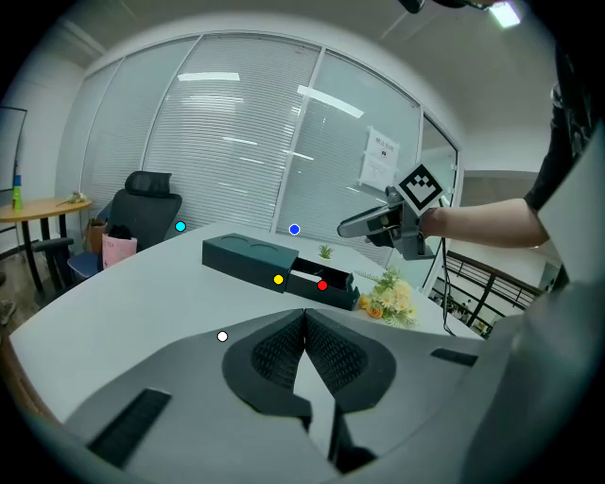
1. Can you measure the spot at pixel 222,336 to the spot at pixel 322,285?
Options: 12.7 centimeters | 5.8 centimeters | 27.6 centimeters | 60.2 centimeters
27.6 centimeters
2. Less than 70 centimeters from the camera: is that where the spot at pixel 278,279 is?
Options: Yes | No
Yes
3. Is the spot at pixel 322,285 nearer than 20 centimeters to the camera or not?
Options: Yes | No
No
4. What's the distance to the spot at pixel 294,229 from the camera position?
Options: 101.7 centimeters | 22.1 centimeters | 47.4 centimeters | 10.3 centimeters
101.7 centimeters
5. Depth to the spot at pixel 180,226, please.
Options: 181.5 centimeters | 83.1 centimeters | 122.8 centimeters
83.1 centimeters
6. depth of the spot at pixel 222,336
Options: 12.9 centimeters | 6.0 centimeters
6.0 centimeters
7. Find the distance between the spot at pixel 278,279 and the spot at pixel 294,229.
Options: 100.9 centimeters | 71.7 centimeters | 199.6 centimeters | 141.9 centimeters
71.7 centimeters
